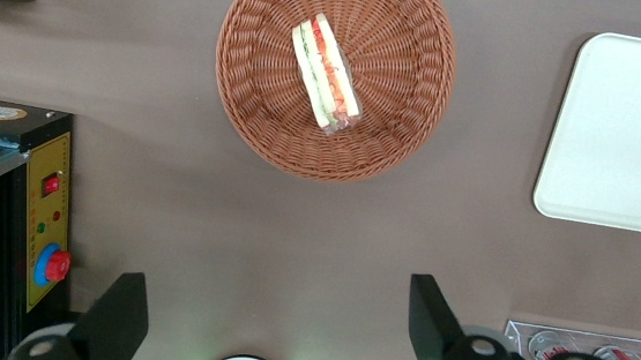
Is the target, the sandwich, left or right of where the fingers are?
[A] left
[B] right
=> B
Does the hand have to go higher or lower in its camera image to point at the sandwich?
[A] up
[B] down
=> A
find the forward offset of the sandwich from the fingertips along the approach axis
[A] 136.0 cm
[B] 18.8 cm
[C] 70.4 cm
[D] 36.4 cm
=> D
